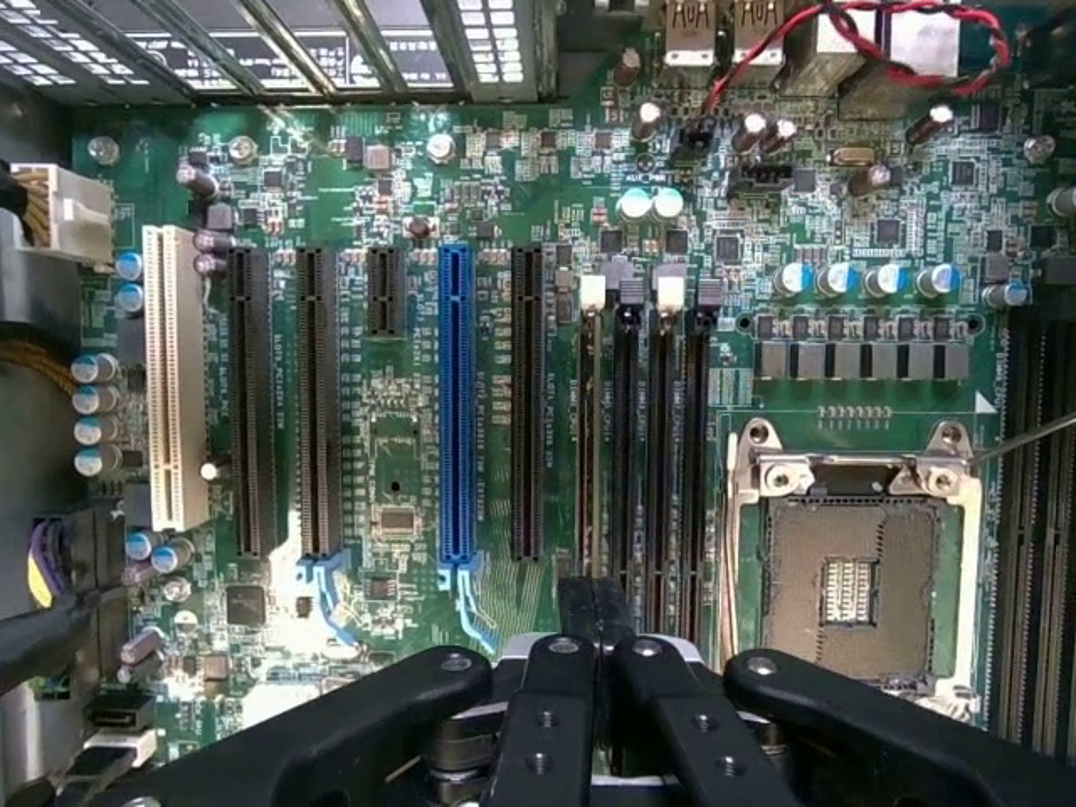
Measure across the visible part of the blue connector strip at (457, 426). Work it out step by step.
True span ≈ 9.0 cm
Endpoints: (457, 244), (457, 565)
Apparent span = 565 − 244 = 321 px
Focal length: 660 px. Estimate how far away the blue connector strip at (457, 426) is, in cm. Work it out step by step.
Distance from the camera = focal length × true span / apparent span = 660 × 9.0 / 321 = 18.5 cm
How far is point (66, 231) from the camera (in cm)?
17.3
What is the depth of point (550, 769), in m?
0.076
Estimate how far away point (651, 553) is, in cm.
19.4
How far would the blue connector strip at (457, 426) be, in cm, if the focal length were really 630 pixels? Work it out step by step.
Distance from the camera = focal length × true span / apparent span = 630 × 9.0 / 321 = 17.7 cm
